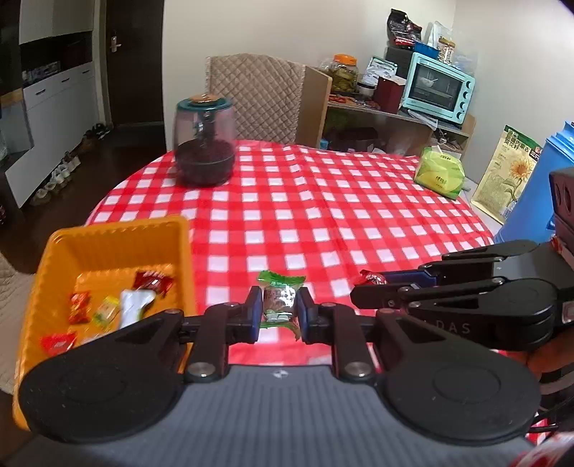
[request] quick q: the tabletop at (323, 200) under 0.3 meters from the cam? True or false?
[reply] false
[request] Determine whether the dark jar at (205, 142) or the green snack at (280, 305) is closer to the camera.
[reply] green snack
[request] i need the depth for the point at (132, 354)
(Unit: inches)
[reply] 2.4
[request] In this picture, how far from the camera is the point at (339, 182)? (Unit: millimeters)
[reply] 597
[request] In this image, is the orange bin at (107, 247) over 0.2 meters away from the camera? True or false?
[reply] true
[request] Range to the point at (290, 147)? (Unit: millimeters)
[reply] 700
